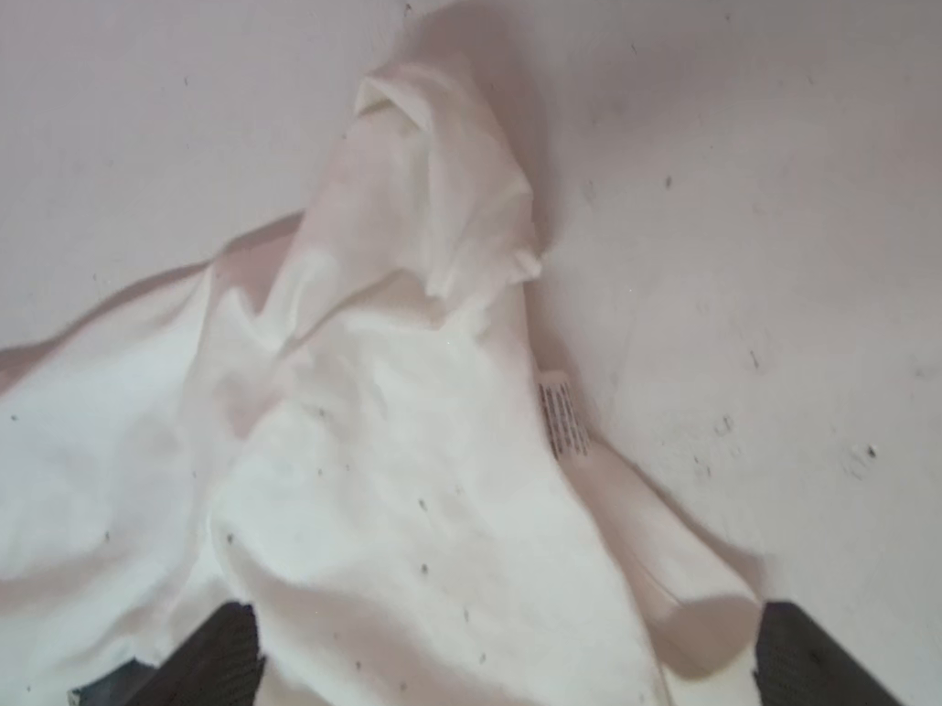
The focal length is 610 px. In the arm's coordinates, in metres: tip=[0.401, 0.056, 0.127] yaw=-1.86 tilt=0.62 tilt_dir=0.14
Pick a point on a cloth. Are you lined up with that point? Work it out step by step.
Cloth: at (274, 438)
Going straight down, the gripper lands at: (591, 480)
Offset right in the picture ≈ -0.116 m
Offset up in the picture ≈ 0.010 m
Picture right, in the arm's axes = (cos(yaw), sin(yaw)) = (cos(-1.86), sin(-1.86)) = (-0.285, -0.958)
Picture up, in the arm's axes = (-sin(yaw), cos(yaw)) = (0.958, -0.285)
Move = offset right × picture right + offset up × picture up = -0.116 × (-0.285, -0.958) + 0.010 × (0.958, -0.285) = (0.043, 0.108) m
Target = tip + move = (0.401, 0.056) + (0.043, 0.108) = (0.444, 0.164) m
Length of the move = √(0.043² + 0.108²) = 0.116 m
Lined up (within 0.02 m)? 0.116 ≥ 0.02, so no
